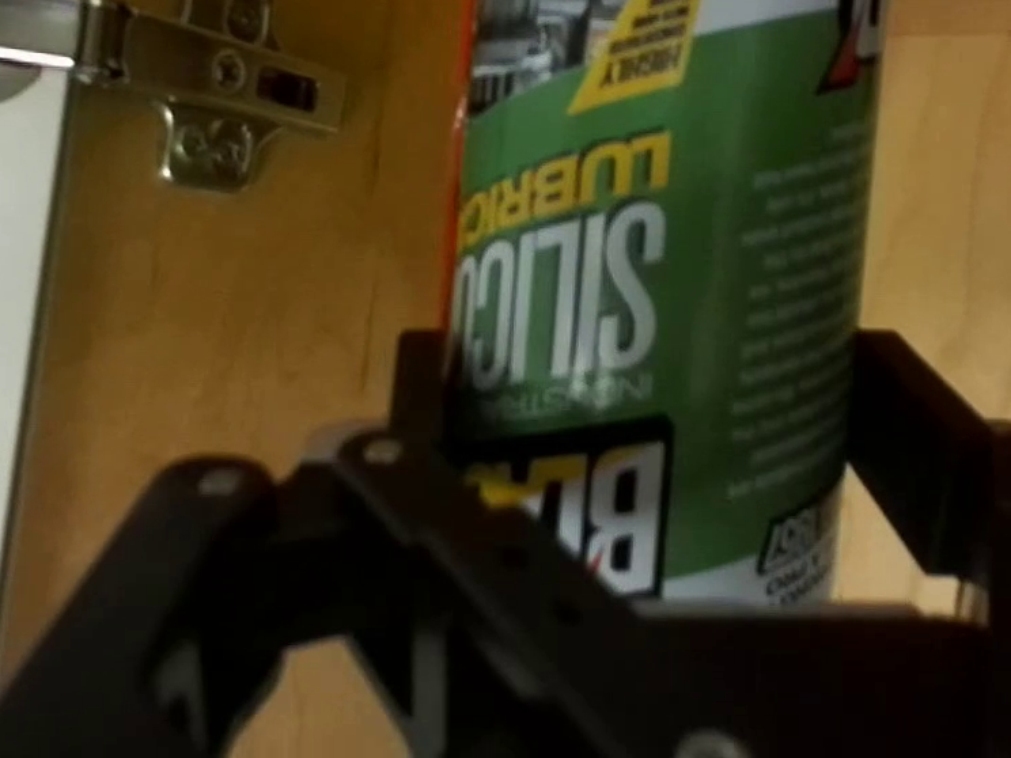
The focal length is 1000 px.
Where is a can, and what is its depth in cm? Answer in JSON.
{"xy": [665, 121], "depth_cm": 13.4}
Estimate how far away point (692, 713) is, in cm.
7.3
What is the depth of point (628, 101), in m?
0.135
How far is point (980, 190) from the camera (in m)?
0.357
